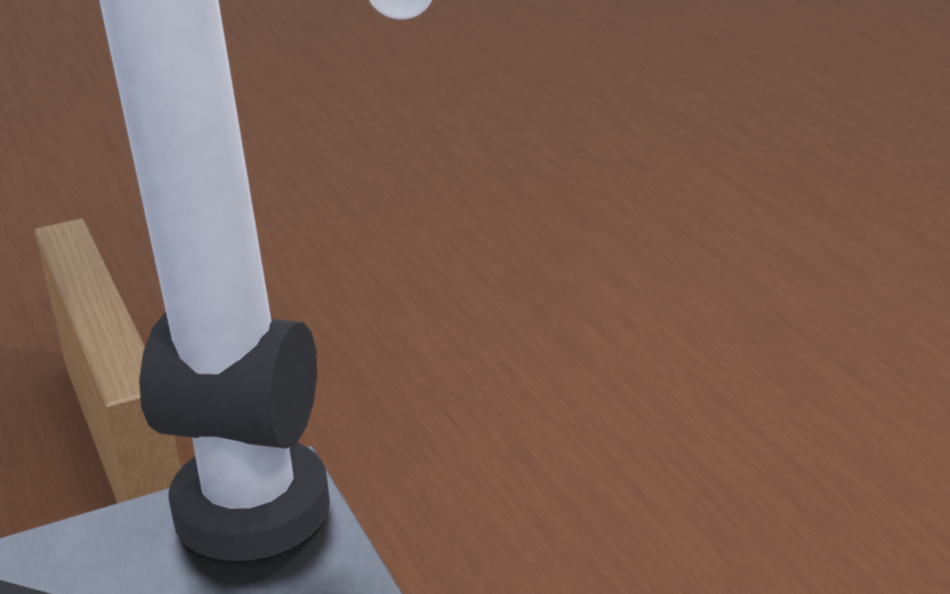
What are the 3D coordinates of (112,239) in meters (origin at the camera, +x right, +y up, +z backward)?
(-0.778, 0.123, -2.986)

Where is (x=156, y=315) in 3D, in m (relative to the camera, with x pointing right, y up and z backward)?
(-0.617, -0.035, -2.697)

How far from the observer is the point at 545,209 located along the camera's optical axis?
3014 millimetres

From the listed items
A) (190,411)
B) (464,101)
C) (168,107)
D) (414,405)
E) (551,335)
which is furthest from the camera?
(464,101)

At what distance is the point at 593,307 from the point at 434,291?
0.317 m

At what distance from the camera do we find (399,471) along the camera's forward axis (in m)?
2.228

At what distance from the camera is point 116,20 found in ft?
3.020

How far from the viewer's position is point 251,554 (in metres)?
1.123

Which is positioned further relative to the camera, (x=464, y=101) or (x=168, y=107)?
(x=464, y=101)

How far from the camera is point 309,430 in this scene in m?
2.339

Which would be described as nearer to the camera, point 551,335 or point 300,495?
point 300,495

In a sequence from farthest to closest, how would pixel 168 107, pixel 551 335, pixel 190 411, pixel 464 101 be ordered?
1. pixel 464 101
2. pixel 551 335
3. pixel 190 411
4. pixel 168 107

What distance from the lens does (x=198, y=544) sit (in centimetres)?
113.0

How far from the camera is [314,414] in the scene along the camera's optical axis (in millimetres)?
2378

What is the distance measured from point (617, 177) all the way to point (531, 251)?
0.395 metres

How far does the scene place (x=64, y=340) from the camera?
2.380 metres

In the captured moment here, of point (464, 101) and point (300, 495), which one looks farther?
point (464, 101)

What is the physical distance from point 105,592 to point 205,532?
0.090 metres

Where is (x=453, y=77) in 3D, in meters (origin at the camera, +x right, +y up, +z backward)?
(-0.058, 0.586, -3.716)

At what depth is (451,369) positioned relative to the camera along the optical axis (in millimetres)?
2481

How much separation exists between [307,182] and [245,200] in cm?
219.1

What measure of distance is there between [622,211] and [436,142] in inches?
22.72

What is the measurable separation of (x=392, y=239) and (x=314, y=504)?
5.926 feet
